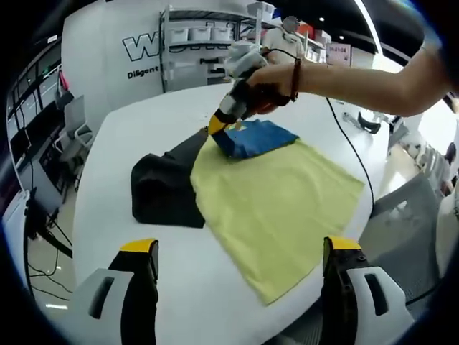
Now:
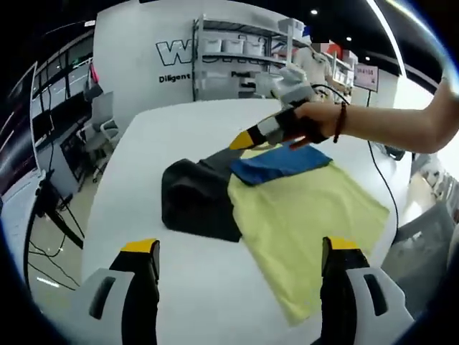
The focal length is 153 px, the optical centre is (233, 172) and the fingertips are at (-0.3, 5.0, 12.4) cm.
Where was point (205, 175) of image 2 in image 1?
[168, 166]
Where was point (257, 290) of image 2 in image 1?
[225, 273]
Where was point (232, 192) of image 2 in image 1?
[195, 180]
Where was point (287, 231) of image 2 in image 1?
[250, 211]
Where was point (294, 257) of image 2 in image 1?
[258, 236]
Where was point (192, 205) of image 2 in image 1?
[155, 197]
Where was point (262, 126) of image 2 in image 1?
[223, 105]
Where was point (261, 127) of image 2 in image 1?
[222, 107]
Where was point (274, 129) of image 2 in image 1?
[232, 104]
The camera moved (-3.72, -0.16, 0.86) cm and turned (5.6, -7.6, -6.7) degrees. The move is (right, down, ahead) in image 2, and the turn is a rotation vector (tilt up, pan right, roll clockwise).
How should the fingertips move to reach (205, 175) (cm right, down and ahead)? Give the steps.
Same point in image 1: (168, 166)
Lens distortion: too large to triangulate
Estimated depth ≈ 31.6 cm
Right of the camera = (x - centre x) × depth / focal length = (205 - 233) × 31.6 / 153 = -5.8 cm
Down from the camera = (y - centre y) × depth / focal length = (175 - 172) × 31.6 / 153 = 0.6 cm
Offset = (right, down, depth) - fingertips = (-5.8, 0.6, 31.6) - (-0.3, 5.0, 12.4) = (-5.5, -4.4, 19.2) cm
Would the fingertips close on that exact spot? no
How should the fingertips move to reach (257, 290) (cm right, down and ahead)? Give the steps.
Same point in image 1: (225, 273)
Lens distortion: too large to triangulate
Estimated depth ≈ 15.3 cm
Right of the camera ≈ 3.2 cm
Down from the camera ≈ 15.4 cm
Offset = (right, down, depth) - fingertips = (3.2, 15.4, 15.3) - (-0.3, 5.0, 12.4) = (3.5, 10.4, 2.9) cm
Would the fingertips close on that exact spot? no
